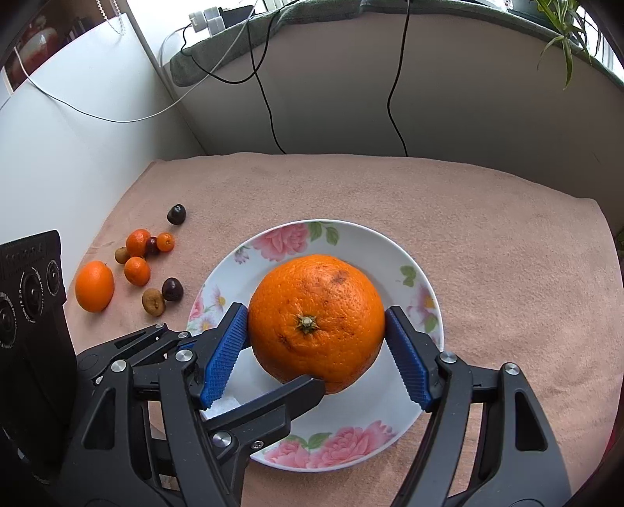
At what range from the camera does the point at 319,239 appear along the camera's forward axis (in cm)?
19.0

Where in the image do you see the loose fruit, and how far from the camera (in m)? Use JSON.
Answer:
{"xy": [137, 270], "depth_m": 0.234}

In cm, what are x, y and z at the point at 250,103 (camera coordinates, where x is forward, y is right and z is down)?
(39.5, -12.1, -27.5)

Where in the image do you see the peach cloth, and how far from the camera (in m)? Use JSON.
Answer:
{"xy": [488, 253], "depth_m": 0.167}

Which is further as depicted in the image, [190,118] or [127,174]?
[190,118]

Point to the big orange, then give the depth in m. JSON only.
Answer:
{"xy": [316, 323], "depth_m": 0.097}

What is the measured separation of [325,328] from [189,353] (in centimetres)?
5.6

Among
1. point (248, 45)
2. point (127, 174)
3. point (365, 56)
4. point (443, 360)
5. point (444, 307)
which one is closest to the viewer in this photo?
point (443, 360)

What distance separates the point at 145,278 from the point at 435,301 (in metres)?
0.31

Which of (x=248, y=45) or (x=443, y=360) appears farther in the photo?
(x=248, y=45)

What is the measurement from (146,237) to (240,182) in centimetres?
15.2

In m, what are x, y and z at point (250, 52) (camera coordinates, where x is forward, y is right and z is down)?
(0.300, -0.106, -0.329)

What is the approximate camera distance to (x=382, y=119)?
33.9 cm

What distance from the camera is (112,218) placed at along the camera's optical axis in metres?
0.36

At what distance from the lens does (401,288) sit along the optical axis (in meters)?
0.15

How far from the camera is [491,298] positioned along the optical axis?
0.15 metres

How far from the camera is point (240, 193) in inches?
11.21

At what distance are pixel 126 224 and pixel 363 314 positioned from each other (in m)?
0.44

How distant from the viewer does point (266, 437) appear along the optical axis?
2.51 inches

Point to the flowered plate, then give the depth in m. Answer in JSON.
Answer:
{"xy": [374, 241], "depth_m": 0.169}

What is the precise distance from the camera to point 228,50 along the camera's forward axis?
281 mm
